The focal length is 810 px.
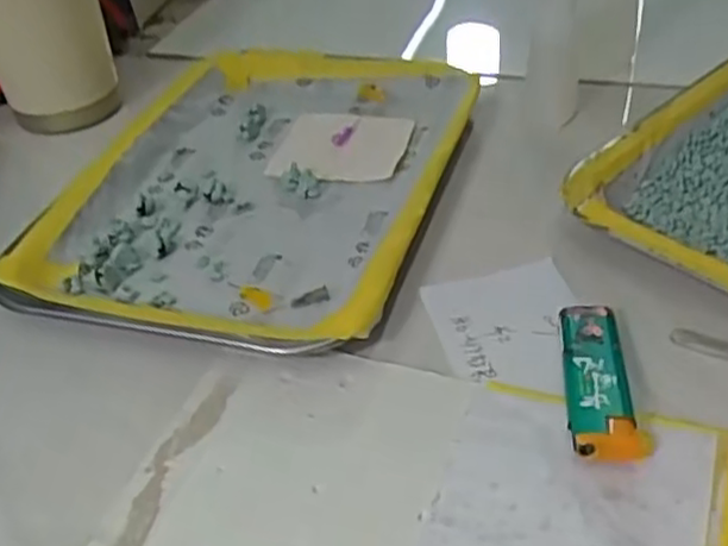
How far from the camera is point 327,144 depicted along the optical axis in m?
0.474

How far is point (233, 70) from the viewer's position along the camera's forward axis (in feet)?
1.805

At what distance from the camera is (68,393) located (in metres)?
0.335

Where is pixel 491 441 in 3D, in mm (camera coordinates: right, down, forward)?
(47, 62, 296)

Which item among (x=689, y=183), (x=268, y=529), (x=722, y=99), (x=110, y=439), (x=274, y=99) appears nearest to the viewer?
(x=268, y=529)

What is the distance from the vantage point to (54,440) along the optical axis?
32.0cm

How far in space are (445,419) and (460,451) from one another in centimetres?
1.6

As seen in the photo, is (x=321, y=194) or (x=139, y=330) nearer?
(x=139, y=330)

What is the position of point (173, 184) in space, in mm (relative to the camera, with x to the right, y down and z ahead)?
(-107, -49, 465)

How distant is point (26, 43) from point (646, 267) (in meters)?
0.383

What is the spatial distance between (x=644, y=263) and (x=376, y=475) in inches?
5.86

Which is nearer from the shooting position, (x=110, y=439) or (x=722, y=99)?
(x=110, y=439)

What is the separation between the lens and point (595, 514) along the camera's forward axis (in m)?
0.265

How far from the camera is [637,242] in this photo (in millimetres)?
347

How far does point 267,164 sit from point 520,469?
9.84 inches

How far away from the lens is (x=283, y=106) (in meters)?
0.519

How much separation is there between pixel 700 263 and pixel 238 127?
0.920 feet

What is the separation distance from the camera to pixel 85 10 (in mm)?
506

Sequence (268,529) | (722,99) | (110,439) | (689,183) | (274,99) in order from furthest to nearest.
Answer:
(274,99) > (722,99) > (689,183) > (110,439) > (268,529)

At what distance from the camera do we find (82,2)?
0.504 m

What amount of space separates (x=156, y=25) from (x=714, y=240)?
502 millimetres

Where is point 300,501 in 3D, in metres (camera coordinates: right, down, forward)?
(-0.022, 0.080, 0.285)

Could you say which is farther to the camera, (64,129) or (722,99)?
(64,129)
